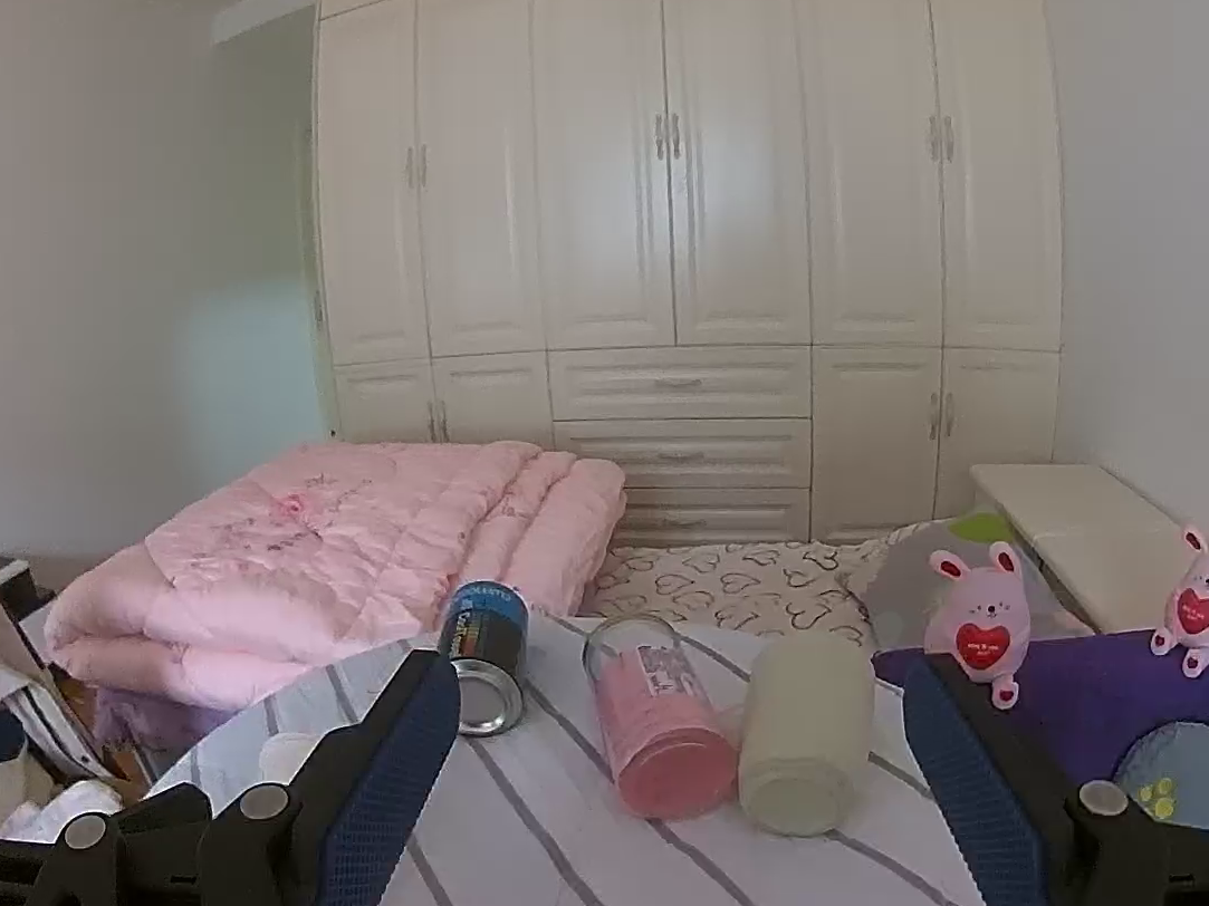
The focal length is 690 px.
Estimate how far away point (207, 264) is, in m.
2.40
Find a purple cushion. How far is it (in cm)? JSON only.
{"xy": [1091, 696], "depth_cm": 62.2}
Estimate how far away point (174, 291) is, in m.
2.24
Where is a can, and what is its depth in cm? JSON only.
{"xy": [482, 632], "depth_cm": 43.1}
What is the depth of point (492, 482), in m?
1.43
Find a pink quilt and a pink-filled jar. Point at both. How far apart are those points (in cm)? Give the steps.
Pink quilt: at (334, 551), depth ≈ 107.5 cm
Pink-filled jar: at (669, 752), depth ≈ 33.2 cm
Gap across the image ≈ 58.4 cm
Depth gap = 107.5 − 33.2 = 74.3 cm
Straight-line distance = √(gap across the image² + depth gap²) = √(58.4² + 74.3²) = 94.5 cm
